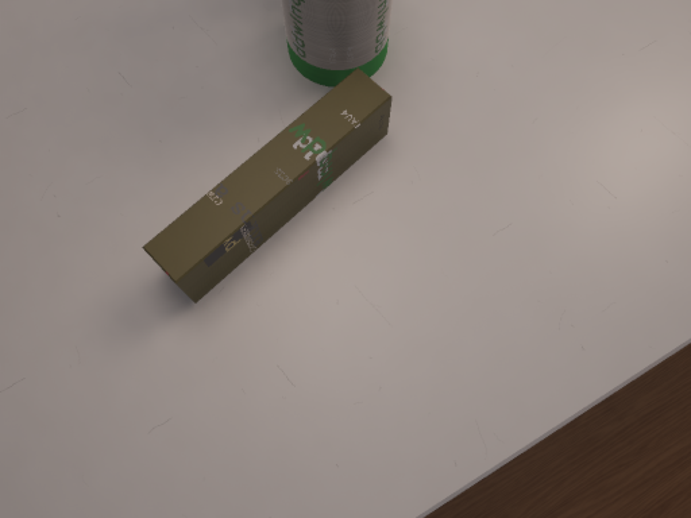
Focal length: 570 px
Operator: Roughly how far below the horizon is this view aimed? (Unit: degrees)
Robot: approximately 71 deg
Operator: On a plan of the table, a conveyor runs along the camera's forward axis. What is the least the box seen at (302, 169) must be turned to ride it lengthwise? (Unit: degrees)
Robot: approximately 45 deg
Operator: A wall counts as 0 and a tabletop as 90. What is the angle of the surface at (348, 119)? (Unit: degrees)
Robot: approximately 89 deg
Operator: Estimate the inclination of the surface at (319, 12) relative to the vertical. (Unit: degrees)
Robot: approximately 0 deg
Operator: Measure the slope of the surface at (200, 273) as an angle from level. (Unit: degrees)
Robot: approximately 89 deg
